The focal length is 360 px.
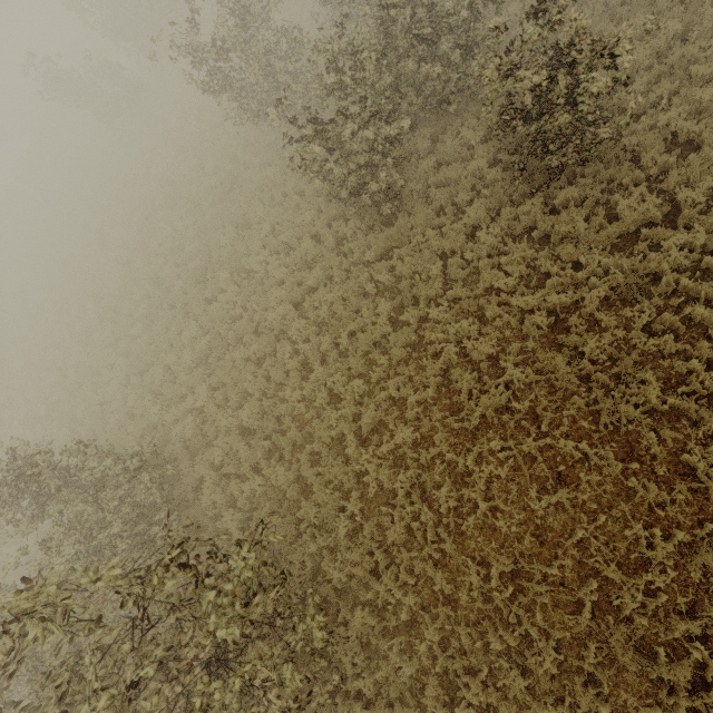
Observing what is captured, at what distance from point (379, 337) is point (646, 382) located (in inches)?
222

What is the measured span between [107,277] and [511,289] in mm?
19463

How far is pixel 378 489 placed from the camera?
27.2 ft

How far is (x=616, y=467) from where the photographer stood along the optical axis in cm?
636

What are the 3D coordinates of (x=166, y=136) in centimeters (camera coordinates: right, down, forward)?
(-1111, -1286, 2084)

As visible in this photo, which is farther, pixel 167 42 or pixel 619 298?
pixel 167 42

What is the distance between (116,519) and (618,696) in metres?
10.5

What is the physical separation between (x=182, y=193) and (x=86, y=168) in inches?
584

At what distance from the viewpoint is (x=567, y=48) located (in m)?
5.76

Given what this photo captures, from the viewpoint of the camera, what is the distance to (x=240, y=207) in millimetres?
14711

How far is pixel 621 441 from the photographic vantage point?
657 centimetres

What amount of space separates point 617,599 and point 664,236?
6748 millimetres

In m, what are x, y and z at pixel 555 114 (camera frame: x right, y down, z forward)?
(3.13, -3.82, 5.62)

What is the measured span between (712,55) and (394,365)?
10.0 m

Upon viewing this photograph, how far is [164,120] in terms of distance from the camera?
2286 cm

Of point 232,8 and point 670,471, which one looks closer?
point 670,471

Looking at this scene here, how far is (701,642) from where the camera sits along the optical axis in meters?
5.29

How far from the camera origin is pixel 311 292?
1155 cm

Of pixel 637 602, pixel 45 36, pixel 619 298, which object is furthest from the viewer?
pixel 45 36

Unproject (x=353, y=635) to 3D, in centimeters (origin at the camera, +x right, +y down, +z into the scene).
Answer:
(-5, 549, 701)

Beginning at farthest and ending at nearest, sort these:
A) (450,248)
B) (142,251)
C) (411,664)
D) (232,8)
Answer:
1. (142,251)
2. (232,8)
3. (450,248)
4. (411,664)

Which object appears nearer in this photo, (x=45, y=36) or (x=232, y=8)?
(x=232, y=8)

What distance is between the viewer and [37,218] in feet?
89.2
